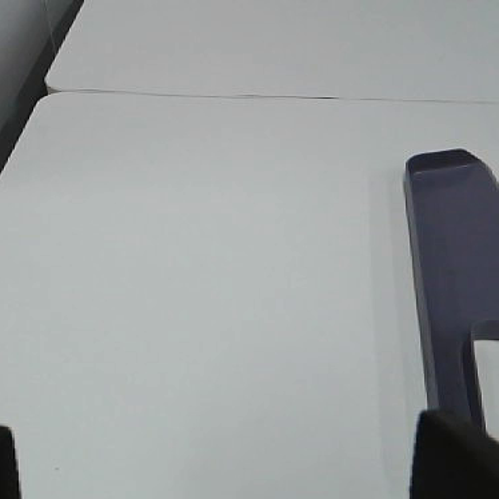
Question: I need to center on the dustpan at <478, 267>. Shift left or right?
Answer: Right

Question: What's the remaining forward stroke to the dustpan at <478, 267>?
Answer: 37.5 cm

